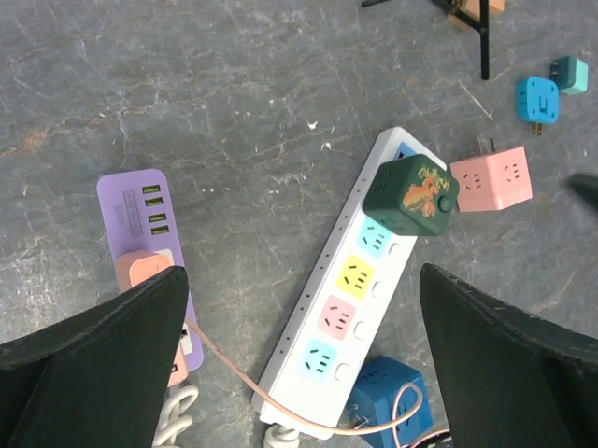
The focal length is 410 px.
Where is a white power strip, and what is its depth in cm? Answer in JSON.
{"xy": [313, 368], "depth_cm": 35.8}
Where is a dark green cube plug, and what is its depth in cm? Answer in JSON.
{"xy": [412, 195], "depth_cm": 33.4}
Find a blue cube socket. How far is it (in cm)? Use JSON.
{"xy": [535, 89], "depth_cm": 51.8}
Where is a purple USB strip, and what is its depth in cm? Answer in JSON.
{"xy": [126, 210], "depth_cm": 29.1}
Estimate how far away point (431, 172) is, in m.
0.343
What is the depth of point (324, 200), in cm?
39.8
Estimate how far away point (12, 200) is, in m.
0.287
